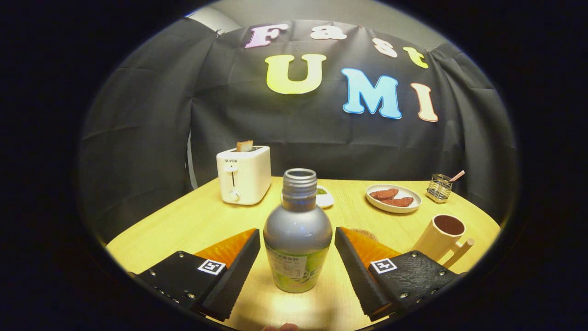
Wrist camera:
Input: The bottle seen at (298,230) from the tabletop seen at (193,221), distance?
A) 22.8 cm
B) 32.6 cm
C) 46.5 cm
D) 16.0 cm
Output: B
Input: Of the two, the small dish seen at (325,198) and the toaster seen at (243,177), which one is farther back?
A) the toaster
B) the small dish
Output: B
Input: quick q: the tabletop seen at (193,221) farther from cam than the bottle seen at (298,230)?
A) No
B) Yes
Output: B
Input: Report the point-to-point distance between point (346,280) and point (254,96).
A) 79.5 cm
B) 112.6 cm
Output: A
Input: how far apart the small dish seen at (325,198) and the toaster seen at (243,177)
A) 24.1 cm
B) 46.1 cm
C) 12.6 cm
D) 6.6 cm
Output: A
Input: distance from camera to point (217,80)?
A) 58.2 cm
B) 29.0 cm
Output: A
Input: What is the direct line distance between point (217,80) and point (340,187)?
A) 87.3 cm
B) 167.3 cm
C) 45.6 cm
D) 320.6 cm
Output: A
